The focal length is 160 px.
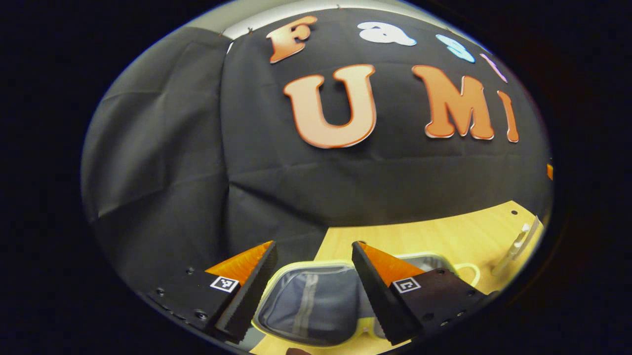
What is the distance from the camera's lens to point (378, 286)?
7.0 cm

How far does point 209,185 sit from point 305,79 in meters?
0.65

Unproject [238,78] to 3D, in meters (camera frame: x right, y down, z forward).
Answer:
(-0.375, -0.566, 0.546)

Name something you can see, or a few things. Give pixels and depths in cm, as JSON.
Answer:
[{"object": "worktop", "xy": [419, 236], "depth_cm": 52.9}]

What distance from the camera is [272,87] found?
21.88 inches

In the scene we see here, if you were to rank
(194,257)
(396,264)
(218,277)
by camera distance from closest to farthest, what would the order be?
(218,277), (396,264), (194,257)

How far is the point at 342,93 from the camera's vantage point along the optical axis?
1.611 ft

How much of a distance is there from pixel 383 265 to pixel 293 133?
1.986 feet

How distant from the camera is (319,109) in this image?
0.54m

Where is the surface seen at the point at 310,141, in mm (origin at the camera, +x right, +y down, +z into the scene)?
(-19, -172, 595)

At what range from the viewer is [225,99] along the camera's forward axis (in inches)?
22.94

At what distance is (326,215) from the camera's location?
70.2 cm

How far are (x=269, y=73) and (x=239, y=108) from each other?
0.23 metres

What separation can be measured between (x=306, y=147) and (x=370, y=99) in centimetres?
32.2

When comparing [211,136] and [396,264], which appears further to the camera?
[211,136]

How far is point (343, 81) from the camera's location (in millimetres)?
462

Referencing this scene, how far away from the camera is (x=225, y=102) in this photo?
1.925 feet

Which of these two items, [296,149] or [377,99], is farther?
[296,149]
